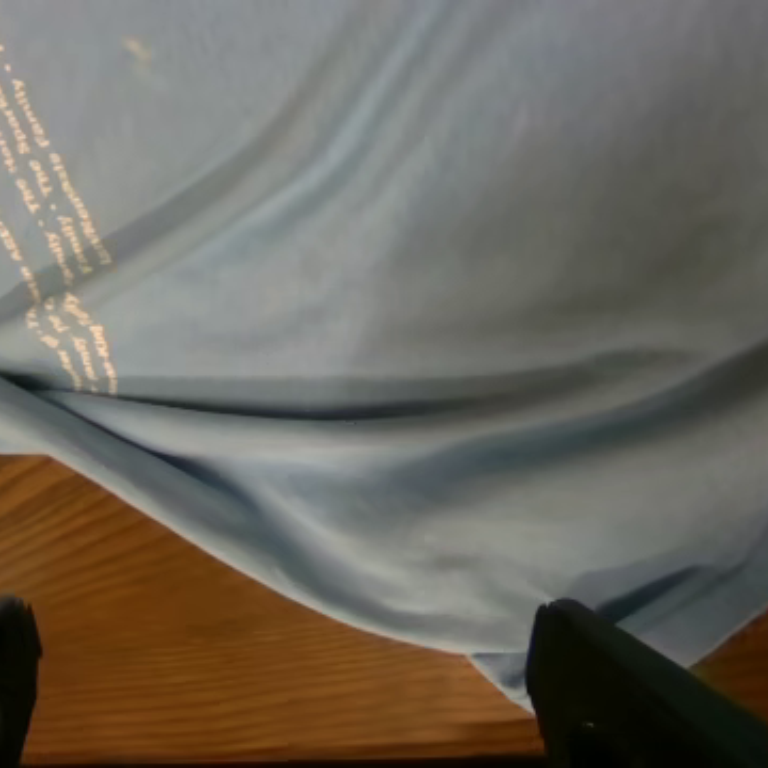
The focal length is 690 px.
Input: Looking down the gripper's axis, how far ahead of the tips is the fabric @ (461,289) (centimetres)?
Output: 12.4 centimetres.
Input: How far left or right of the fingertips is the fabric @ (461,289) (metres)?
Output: Looks like 0.052 metres to the right.
